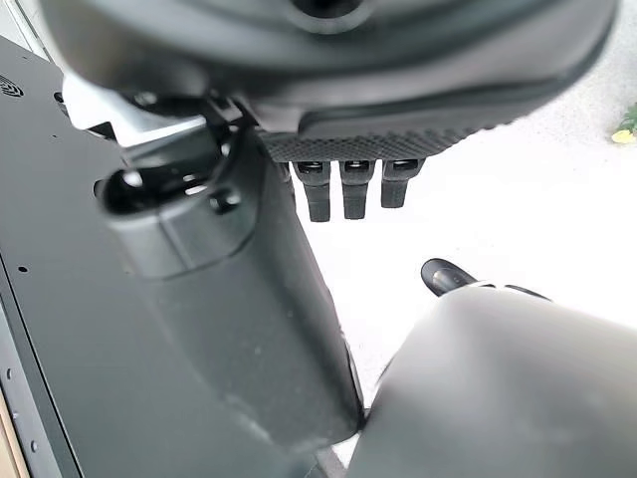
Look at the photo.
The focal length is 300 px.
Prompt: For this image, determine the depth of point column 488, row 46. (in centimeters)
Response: Looks like 5 cm.

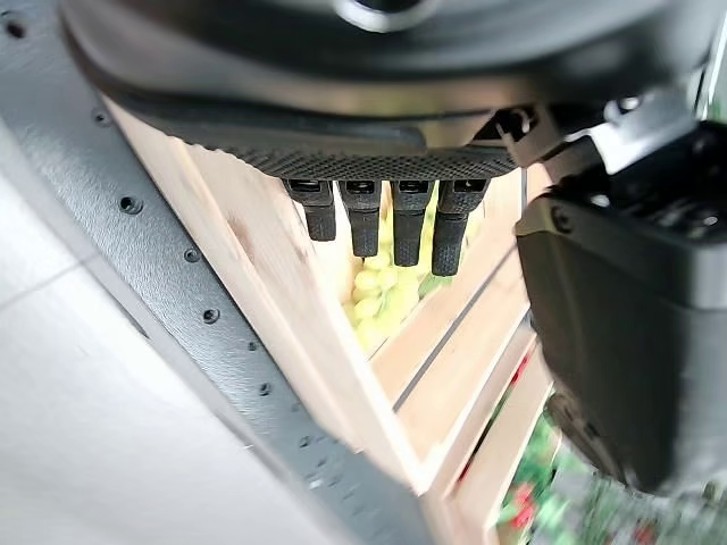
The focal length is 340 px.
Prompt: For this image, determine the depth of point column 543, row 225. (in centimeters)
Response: Looks like 7 cm.

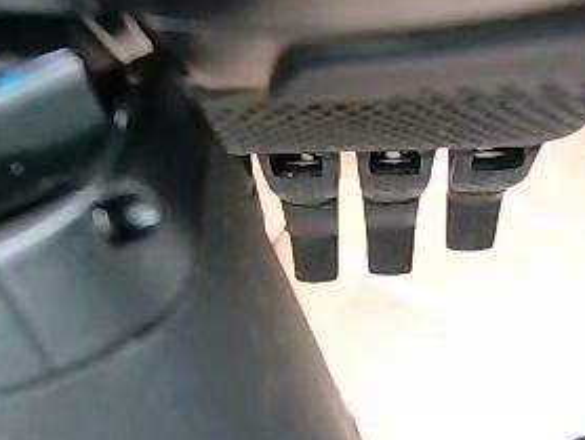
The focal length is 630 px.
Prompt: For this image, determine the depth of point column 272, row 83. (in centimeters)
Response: Looks like 7 cm.

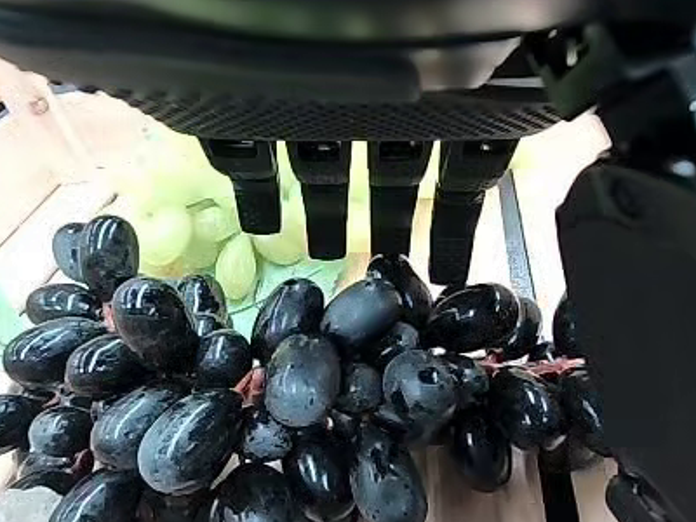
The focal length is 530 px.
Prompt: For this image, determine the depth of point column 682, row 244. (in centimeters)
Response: Looks like 6 cm.

